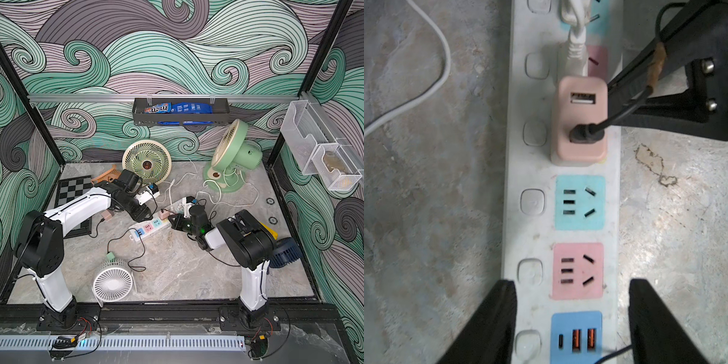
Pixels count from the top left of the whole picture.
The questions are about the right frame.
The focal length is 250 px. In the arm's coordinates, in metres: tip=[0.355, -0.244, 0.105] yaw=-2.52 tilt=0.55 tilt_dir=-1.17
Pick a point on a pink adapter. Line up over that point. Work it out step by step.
Pink adapter: pixel (581, 107)
Spot straight below the gripper: (559, 240)
Offset right in the image ~ 0.006 m
Offset up in the image ~ 0.071 m
Image right, in the arm's axes = (cos(yaw), sin(yaw)) = (cos(-2.52), sin(-2.52)) = (-0.813, -0.582)
Image up, in the arm's axes = (-sin(yaw), cos(yaw)) = (0.582, -0.813)
Move = offset right * image right + offset up * image up = 0.006 * (-0.813, -0.582) + 0.071 * (0.582, -0.813) = (0.036, -0.061) m
Target = tip + move = (0.355, -0.244) + (0.036, -0.061) = (0.391, -0.305) m
Distance to move = sqrt(0.036**2 + (-0.061)**2) = 0.071 m
Lined up before the move (within 0.02 m)? 0.071 >= 0.02, so no
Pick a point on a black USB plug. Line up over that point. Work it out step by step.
Black USB plug: pixel (584, 134)
Spot straight below the gripper: (559, 240)
Offset right in the image ~ 0.007 m
Offset up in the image ~ 0.058 m
Image right, in the arm's axes = (cos(yaw), sin(yaw)) = (cos(-2.52), sin(-2.52)) = (-0.813, -0.582)
Image up, in the arm's axes = (-sin(yaw), cos(yaw)) = (0.582, -0.813)
Move = offset right * image right + offset up * image up = 0.007 * (-0.813, -0.582) + 0.058 * (0.582, -0.813) = (0.028, -0.051) m
Target = tip + move = (0.355, -0.244) + (0.028, -0.051) = (0.383, -0.295) m
Distance to move = sqrt(0.028**2 + (-0.051)**2) = 0.058 m
Lined up before the move (within 0.02 m)? 0.058 >= 0.02, so no
